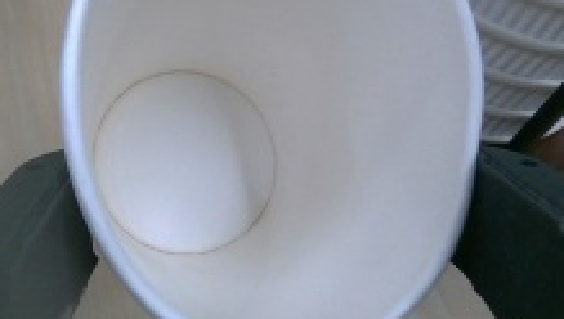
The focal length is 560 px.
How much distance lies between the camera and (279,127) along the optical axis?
157 millimetres

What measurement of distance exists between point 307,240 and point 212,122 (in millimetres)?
52

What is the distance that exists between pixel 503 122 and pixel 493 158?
0.11 metres

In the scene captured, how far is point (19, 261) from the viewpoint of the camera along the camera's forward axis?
0.06 m

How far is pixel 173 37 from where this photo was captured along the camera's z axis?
13.3cm

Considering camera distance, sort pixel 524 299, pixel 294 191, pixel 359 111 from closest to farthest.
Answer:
1. pixel 524 299
2. pixel 359 111
3. pixel 294 191

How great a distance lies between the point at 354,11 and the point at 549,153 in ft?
0.41

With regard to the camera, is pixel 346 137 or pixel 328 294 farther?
pixel 346 137

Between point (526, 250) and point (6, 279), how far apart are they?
70mm

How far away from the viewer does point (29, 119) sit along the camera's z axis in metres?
0.19

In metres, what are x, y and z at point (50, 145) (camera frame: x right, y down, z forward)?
(-0.082, -0.005, 0.189)

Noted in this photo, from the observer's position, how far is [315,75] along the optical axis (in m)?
0.13

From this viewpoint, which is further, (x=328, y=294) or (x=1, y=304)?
(x=328, y=294)

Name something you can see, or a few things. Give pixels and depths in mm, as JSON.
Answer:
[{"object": "cup", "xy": [261, 99], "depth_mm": 157}]

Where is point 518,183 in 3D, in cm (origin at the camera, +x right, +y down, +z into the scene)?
(3.4, 0.4, 8.6)

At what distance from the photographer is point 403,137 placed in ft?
0.35

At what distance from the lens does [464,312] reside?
181mm

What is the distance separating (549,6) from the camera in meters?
0.15
